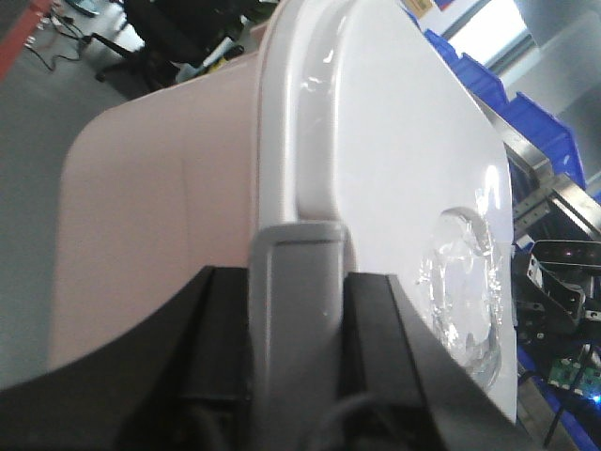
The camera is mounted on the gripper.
Input: dist the grey handle seen at 296,283 to the white bin seen at 160,207, in meters? Round it.
Output: 0.23
Input: Is the camera more than 0.2 metres away from the white bin seen at 160,207? (Y/N)
Output: Y
Input: Tell me if the spot at 366,71 is nearer to the camera than 0.1 metres. (Y/N)
Output: N
